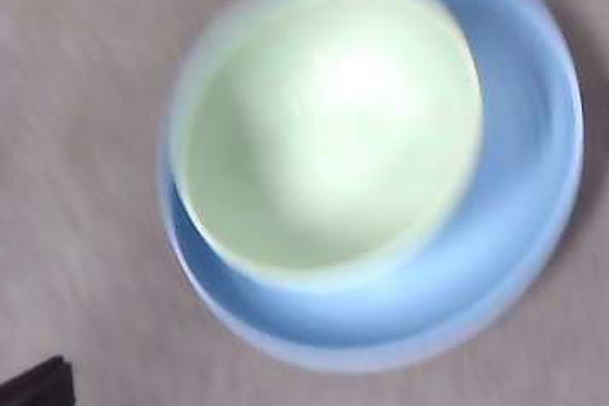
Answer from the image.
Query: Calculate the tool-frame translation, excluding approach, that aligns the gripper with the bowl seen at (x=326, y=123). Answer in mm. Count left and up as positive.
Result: (14, -29)
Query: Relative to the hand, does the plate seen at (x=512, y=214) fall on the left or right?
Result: right
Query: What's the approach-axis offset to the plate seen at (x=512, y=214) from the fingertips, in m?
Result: 0.199
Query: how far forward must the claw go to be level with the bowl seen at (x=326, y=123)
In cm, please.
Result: 25.2
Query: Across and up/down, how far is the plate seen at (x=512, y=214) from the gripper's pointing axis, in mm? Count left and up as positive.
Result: (-67, -54)
